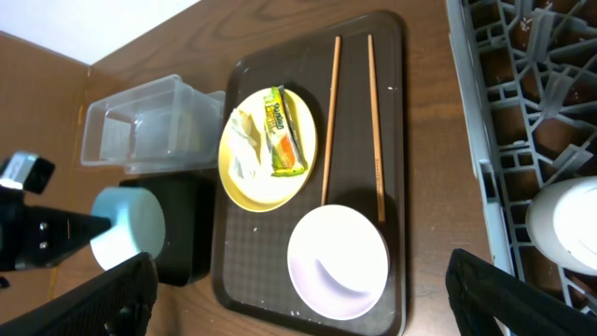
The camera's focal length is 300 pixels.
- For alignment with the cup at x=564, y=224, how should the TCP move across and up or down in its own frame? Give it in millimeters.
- Right by 160 mm; down by 35 mm
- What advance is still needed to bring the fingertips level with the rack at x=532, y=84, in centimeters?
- Approx. 21.4 cm
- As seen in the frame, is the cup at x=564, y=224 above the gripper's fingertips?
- Yes
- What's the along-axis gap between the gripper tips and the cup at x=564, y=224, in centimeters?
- Approx. 7.8 cm
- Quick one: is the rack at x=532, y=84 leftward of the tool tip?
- No
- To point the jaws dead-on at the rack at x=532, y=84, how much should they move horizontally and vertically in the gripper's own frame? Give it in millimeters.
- Right by 218 mm; up by 25 mm
